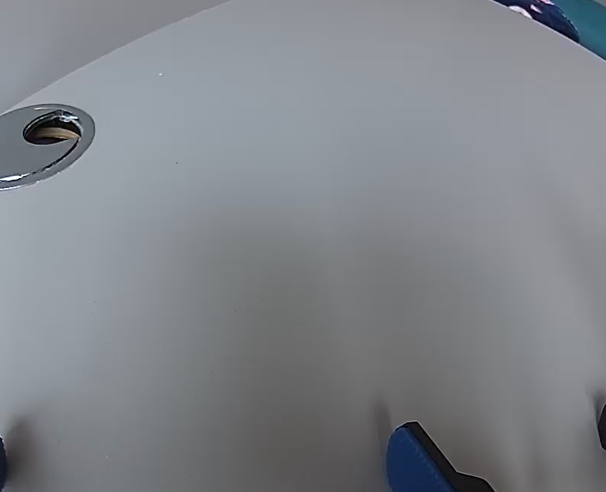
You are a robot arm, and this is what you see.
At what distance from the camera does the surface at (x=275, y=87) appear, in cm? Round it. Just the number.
25
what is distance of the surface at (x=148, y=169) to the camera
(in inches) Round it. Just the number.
7
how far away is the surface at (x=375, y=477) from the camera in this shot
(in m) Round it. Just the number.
0.12
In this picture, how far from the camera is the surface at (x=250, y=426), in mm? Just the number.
121
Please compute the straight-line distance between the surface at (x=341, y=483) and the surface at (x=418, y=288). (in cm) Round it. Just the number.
8
